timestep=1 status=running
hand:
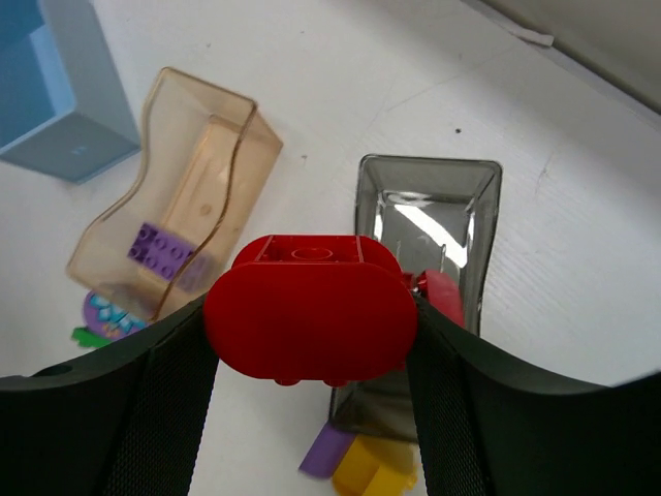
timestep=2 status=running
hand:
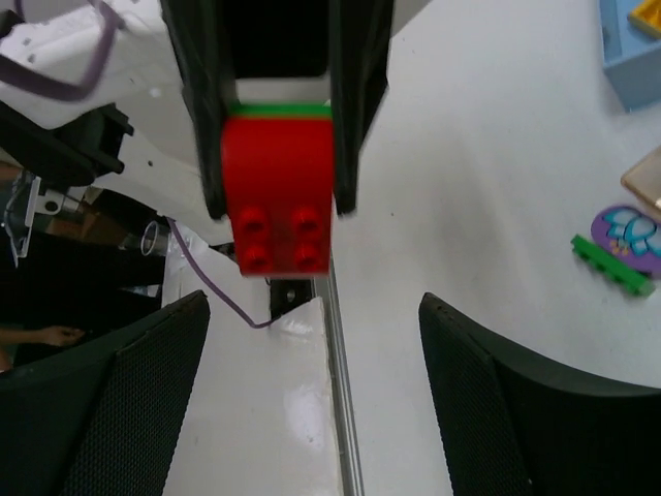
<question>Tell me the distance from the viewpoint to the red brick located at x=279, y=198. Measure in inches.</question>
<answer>5 in</answer>
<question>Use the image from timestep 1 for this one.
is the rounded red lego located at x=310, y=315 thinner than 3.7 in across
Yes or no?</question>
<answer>yes</answer>
